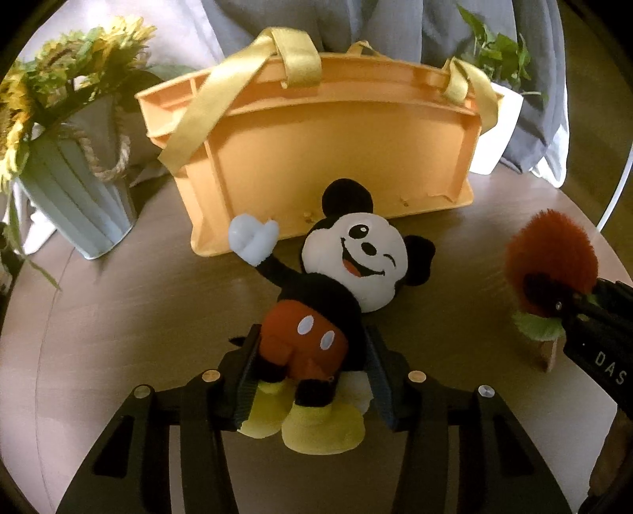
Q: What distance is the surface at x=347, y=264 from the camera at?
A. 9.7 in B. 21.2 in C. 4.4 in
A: C
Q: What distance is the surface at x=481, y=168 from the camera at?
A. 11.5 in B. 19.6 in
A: A
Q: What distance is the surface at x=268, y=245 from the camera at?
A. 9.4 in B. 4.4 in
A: B
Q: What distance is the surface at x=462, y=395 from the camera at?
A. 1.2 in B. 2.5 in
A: B
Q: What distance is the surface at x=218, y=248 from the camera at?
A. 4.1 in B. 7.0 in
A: B
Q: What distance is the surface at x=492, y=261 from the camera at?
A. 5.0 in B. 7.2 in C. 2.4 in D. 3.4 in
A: B
